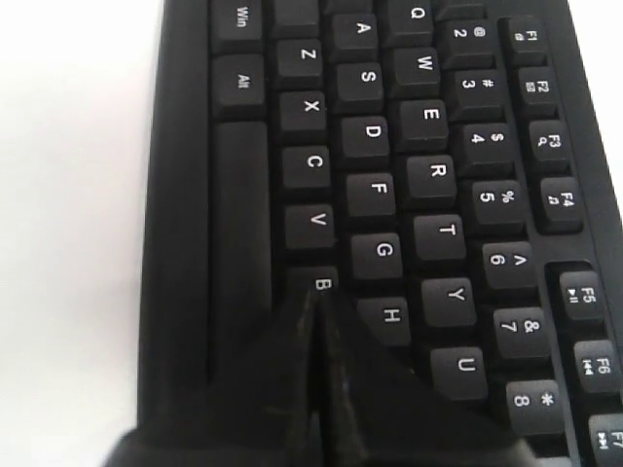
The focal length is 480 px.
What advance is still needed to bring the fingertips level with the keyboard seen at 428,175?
41 mm
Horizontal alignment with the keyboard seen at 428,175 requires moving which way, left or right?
Right
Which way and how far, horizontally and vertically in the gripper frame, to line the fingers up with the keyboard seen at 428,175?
Right 35 mm, then up 33 mm
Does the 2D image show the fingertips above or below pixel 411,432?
Above
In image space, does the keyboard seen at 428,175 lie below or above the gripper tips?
Above
